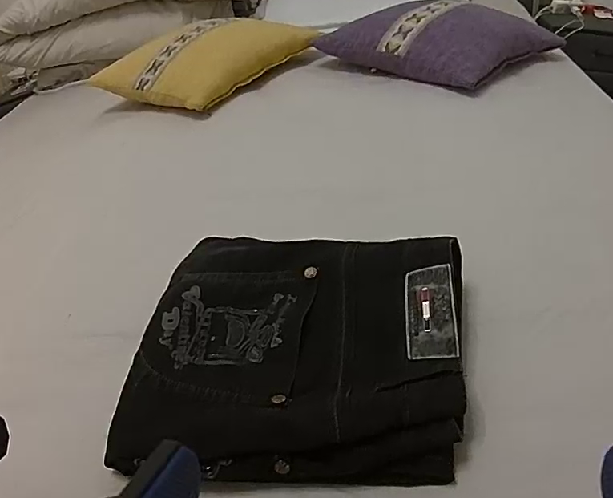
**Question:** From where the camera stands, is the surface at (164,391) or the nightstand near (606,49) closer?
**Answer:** surface at (164,391)

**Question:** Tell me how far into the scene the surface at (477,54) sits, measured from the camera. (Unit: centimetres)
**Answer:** 86.6

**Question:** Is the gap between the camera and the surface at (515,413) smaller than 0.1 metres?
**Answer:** no

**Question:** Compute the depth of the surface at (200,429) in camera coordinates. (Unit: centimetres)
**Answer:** 31.3

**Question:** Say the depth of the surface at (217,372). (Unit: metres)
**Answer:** 0.353

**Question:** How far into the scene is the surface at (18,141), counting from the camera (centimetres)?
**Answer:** 109.2

